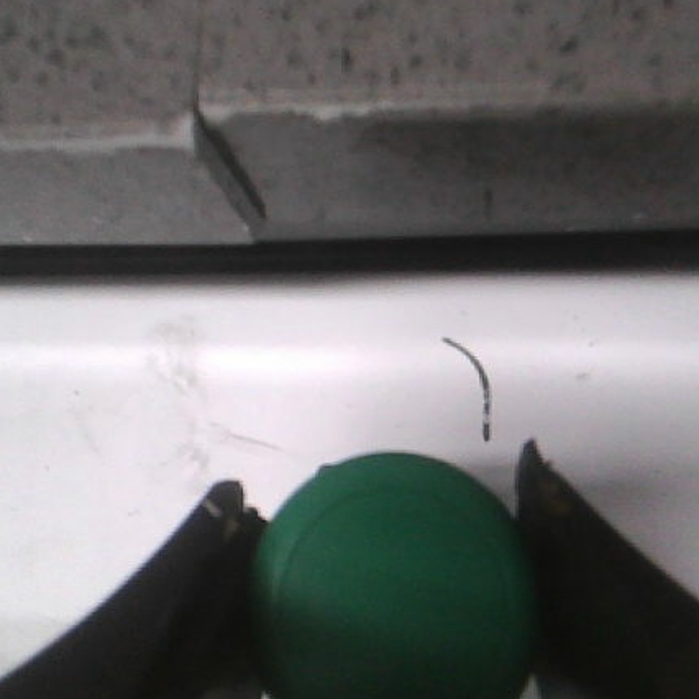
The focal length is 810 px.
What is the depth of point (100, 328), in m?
0.216
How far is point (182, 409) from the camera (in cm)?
20.8
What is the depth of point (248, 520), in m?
0.096
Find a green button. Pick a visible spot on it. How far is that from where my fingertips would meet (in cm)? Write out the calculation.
Where the fingertips would meet: pixel (393, 539), depth ≈ 11.7 cm
Green button: pixel (394, 586), depth ≈ 8.1 cm
Forward = object depth - fingertip depth = 8.1 - 11.7 = -3.6 cm
Right of the fingertips ≈ -0.1 cm
Down from the fingertips ≈ -0.5 cm
Total distance = sqrt(forward^2 + right^2 + down^2) = sqrt((-3.6)^2 + (-0.1)^2 + (-0.5)^2) = 3.6 cm
